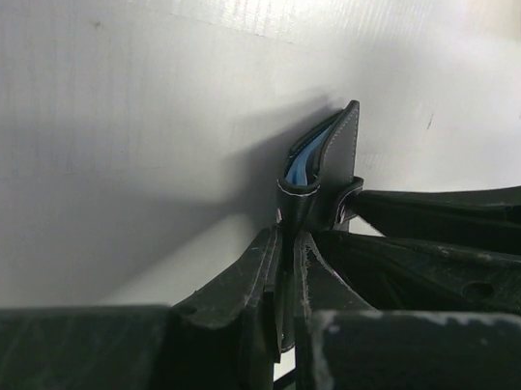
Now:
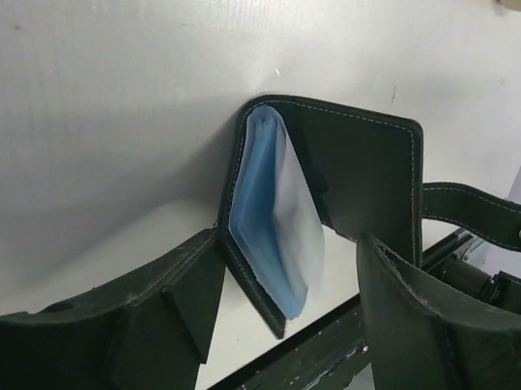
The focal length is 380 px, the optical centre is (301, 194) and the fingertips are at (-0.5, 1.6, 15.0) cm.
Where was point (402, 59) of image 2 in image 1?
[441, 87]
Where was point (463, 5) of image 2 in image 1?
[499, 37]
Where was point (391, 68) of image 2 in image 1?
[431, 95]
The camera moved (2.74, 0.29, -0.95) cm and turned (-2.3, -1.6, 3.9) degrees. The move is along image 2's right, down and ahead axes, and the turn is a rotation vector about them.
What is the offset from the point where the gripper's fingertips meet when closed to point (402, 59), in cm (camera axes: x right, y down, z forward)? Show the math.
In image 1: (441, 87)
Lens distortion: small
Without the rotation = (441, 87) rotated by (2.3, 1.6, -3.9) degrees = (447, 59)
Disparity in x = 447 - 402 = 45 px
Pixels from centre = 447 - 301 = 146 px
Depth = (focal length * move right - pixels from centre * move ahead) / disparity = (380 * 2.74 - 146 * (-0.95)) / 45 = (1041.2 - (-138.7)) / 45 = 1179.9 / 45 = 26.2 cm
Right of the camera = (x - centre x) * depth / focal length = (402 - 301) * 26.2 / 380 = 7.0 cm
Down from the camera = (y - centre y) * depth / focal length = (59 - 194) * 26.2 / 380 = -9.3 cm
From the fingertips = (right, down, depth) - fingertips = (7.0, -9.3, 26.2) - (-0.5, 1.6, 15.0) = (7.5, -10.9, 11.2) cm
Between the fingers? no
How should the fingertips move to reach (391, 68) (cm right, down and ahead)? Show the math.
In image 1: (431, 95)
Lens distortion: small
Without the rotation = (431, 95) rotated by (2.3, 1.6, -3.9) degrees = (437, 68)
Disparity in x = 437 - 391 = 46 px
Pixels from centre = 437 - 301 = 136 px
Depth = (focal length * move right - pixels from centre * move ahead) / disparity = (380 * 2.74 - 136 * (-0.95)) / 46 = (1041.2 - (-129.2)) / 46 = 1170.4 / 46 = 25.4 cm
Right of the camera = (x - centre x) * depth / focal length = (391 - 301) * 25.4 / 380 = 6.0 cm
Down from the camera = (y - centre y) * depth / focal length = (68 - 194) * 25.4 / 380 = -8.4 cm
From the fingertips = (right, down, depth) - fingertips = (6.0, -8.4, 25.4) - (-0.5, 1.6, 15.0) = (6.5, -10.0, 10.4) cm
Between the fingers? no
